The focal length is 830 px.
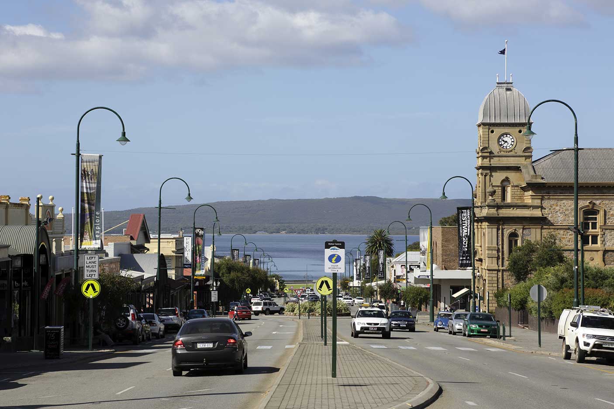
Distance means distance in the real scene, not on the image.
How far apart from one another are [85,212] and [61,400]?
21433 mm

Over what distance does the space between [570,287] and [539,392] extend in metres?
36.8

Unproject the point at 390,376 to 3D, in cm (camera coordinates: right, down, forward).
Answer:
(199, 410, 1986)

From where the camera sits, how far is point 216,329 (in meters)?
20.7

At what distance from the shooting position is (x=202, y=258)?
78500 millimetres

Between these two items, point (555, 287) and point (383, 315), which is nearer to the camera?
point (383, 315)

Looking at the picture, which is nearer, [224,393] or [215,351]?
[224,393]

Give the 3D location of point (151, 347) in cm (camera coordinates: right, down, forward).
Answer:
(-664, 611, 3541)

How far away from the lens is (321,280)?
23828 millimetres

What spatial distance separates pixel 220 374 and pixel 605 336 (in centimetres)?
1280

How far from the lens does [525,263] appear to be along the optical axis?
74.1 metres

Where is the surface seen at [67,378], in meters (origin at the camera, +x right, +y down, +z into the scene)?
(-5.99, 4.37, 20.83)

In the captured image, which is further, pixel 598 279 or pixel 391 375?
pixel 598 279

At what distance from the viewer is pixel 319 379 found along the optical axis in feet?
62.0

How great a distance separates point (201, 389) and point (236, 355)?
8.96ft

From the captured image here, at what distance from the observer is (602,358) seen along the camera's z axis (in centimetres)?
2988

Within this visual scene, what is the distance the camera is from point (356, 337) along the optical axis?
4350cm

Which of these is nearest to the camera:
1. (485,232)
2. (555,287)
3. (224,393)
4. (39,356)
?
(224,393)

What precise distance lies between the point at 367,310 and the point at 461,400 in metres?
28.2

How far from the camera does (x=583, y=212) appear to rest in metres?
76.9

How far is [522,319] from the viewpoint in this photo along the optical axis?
5919cm

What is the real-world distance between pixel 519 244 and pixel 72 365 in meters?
58.7

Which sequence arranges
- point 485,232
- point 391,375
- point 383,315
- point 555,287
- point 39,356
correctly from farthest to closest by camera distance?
point 485,232 → point 555,287 → point 383,315 → point 39,356 → point 391,375
